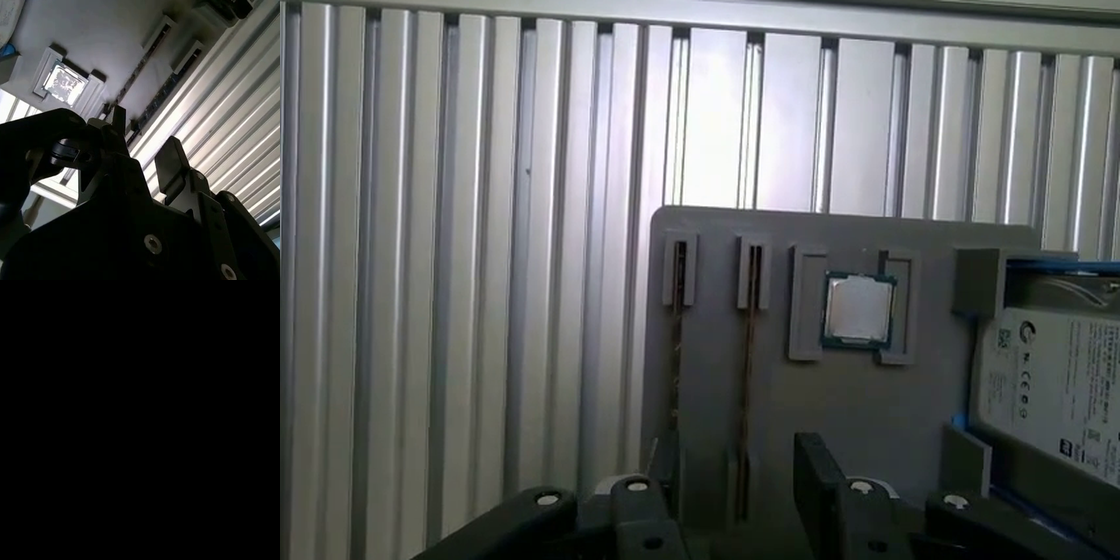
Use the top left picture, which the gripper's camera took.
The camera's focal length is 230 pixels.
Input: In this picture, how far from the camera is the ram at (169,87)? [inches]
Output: 9.3 inches.
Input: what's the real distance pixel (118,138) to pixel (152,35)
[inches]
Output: 5.2 inches.
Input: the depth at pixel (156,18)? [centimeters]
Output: 21.8 centimeters.
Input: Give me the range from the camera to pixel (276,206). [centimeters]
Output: 35.1 centimeters.
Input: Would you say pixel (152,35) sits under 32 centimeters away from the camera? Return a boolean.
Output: True
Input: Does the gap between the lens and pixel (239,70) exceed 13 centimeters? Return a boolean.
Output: True
